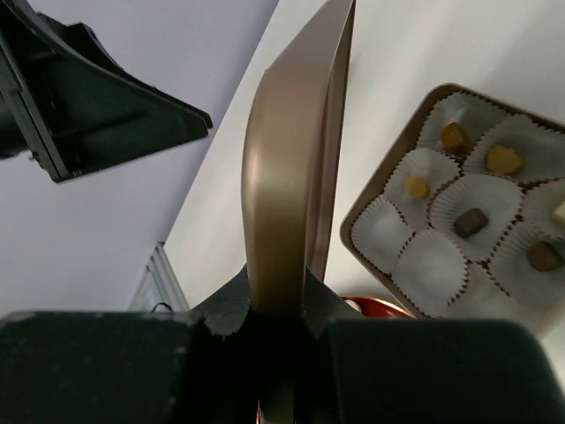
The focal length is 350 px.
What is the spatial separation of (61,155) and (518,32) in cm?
39.6

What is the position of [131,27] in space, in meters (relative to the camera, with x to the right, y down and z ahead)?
(-0.248, -0.300, 0.559)

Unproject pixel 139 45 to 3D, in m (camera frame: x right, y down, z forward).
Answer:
(-0.245, -0.281, 0.579)

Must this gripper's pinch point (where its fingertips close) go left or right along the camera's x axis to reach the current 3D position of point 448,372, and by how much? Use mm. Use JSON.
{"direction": "right", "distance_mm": 17}

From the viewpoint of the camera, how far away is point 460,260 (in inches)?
11.88

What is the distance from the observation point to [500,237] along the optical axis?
11.39 inches

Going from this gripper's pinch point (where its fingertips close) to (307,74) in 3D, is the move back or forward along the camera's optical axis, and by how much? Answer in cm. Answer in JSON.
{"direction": "back", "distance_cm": 7.9}

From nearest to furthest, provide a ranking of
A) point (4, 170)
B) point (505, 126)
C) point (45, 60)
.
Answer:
point (45, 60) < point (505, 126) < point (4, 170)

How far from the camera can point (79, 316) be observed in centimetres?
3.4

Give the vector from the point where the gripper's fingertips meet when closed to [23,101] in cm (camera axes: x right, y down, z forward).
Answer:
(-12.6, -7.3, 2.0)

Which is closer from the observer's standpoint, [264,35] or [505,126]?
[505,126]

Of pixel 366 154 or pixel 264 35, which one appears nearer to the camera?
pixel 366 154

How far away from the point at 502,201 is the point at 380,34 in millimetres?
271

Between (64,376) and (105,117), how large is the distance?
19.0cm

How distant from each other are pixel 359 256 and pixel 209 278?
0.35 meters

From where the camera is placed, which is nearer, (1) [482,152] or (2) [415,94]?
(1) [482,152]

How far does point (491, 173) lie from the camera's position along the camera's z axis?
303 mm

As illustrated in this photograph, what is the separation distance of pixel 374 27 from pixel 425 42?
0.09 m

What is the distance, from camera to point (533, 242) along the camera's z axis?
0.27m

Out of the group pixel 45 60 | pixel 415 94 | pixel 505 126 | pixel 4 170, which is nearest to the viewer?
pixel 45 60

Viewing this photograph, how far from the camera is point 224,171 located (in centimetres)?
65.0

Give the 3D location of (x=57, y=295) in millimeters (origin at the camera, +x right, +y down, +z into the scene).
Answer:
(-507, 188, 768)

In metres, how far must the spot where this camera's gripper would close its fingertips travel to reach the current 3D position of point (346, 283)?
0.28

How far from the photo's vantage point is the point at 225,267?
1.953 ft

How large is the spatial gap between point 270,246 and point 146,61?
63.9cm

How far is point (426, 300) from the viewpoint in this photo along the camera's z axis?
0.32 meters

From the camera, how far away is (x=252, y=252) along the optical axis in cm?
7.1
